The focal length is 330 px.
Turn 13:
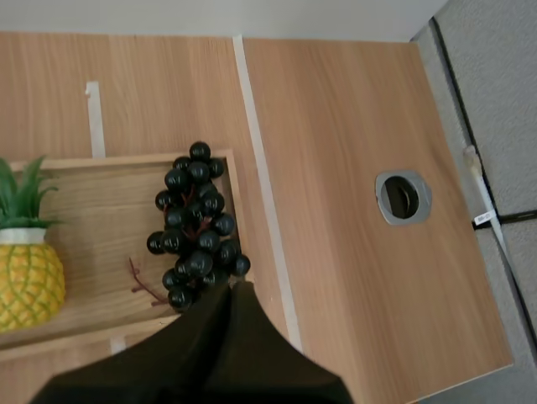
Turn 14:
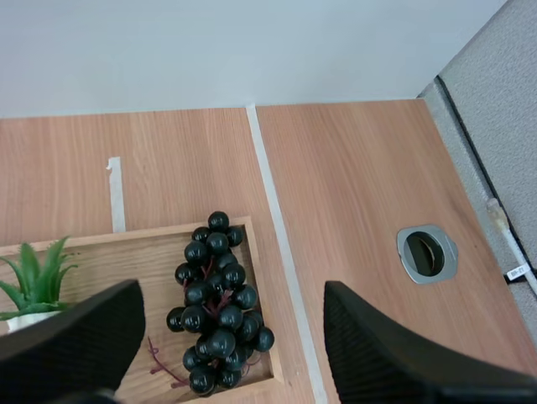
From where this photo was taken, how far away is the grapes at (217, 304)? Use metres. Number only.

0.278

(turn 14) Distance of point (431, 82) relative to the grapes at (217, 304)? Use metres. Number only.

0.418

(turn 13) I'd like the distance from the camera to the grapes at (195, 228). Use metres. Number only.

0.283

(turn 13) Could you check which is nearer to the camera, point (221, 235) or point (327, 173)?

point (221, 235)

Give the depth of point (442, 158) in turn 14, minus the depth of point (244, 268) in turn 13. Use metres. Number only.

0.155

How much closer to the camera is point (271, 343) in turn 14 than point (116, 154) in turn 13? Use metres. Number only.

0.048

